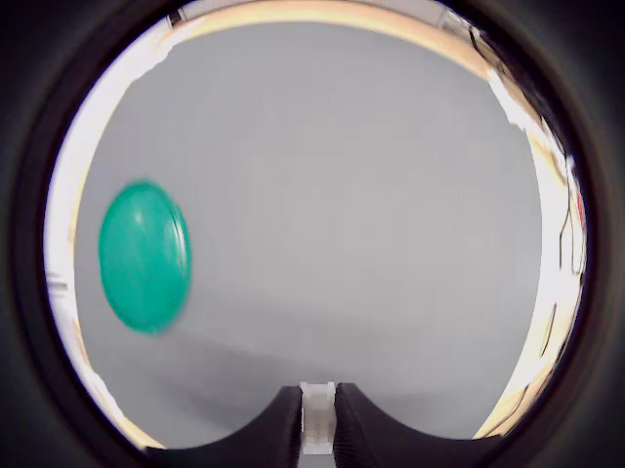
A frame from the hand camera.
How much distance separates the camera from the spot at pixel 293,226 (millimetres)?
Roughly 127 mm.
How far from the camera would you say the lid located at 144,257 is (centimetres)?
Roughly 12.3 cm.
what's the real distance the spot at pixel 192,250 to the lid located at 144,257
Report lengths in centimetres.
Roughly 3.4 cm.
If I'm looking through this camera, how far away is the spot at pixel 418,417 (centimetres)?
Roughly 11.9 cm.
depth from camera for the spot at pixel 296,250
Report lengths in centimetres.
Roughly 12.7 cm.
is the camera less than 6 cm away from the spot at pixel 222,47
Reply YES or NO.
NO.
